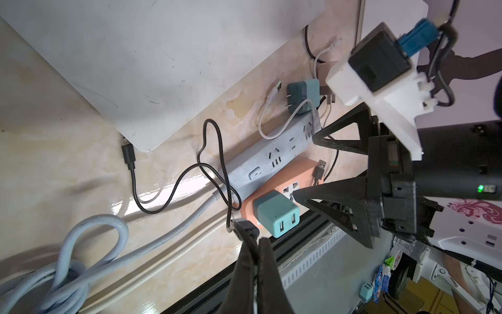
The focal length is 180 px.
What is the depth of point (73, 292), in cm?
14.6
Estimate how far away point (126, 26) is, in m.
0.138
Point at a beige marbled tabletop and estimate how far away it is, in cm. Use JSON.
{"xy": [54, 168], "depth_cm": 14.1}
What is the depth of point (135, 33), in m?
0.142
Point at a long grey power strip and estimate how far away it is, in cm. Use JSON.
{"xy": [260, 162], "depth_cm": 22.6}
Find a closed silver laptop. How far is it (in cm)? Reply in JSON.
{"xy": [163, 68], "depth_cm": 15.7}
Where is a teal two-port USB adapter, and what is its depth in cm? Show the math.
Location: (277, 214)
Opposite edges: (263, 225), (289, 199)
Apparent size = sqrt((289 - 263)^2 + (225 - 199)^2) = 37 px
Actual size ≈ 4.3 cm
Depth = focal length * actual size / apparent size = 180 * 4.3 / 37 = 20.9 cm
